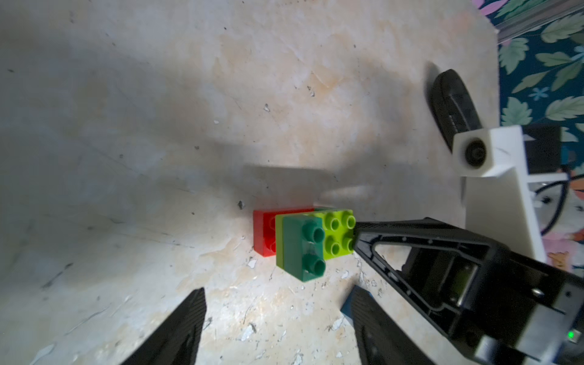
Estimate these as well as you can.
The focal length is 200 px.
<question>If you want to line up with the lime-green brick at pixel (337, 219), is it a left or a right move? Tell me briefly.</question>
<answer>The lime-green brick at pixel (337, 219) lies to the gripper's right.</answer>
